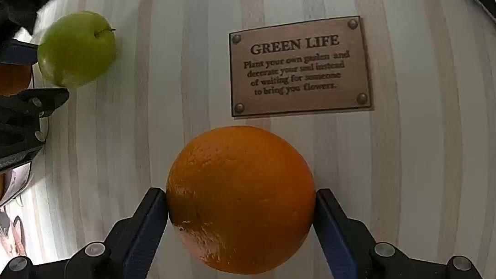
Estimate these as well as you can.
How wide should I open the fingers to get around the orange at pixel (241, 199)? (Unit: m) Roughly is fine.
The breadth of the orange at pixel (241, 199) is about 0.06 meters.
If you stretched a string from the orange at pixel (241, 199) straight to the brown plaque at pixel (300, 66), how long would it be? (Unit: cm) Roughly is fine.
Taking depth into account, the orange at pixel (241, 199) and the brown plaque at pixel (300, 66) are 8 centimeters apart.
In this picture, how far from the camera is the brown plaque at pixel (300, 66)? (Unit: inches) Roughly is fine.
The brown plaque at pixel (300, 66) appears at a camera distance of 6 inches.
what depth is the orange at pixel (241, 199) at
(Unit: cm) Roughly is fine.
In this image, the depth of the orange at pixel (241, 199) is roughly 10 centimeters.
